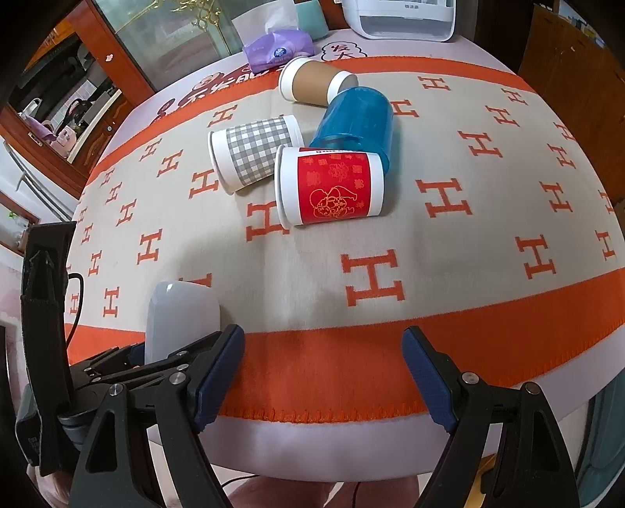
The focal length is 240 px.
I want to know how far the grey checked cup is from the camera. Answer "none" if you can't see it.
19.9cm

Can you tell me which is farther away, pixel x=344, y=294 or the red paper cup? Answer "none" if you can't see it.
pixel x=344, y=294

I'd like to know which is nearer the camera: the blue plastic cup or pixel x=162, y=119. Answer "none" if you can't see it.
the blue plastic cup

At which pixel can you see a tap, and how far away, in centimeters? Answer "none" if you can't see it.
none

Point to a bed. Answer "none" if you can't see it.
none

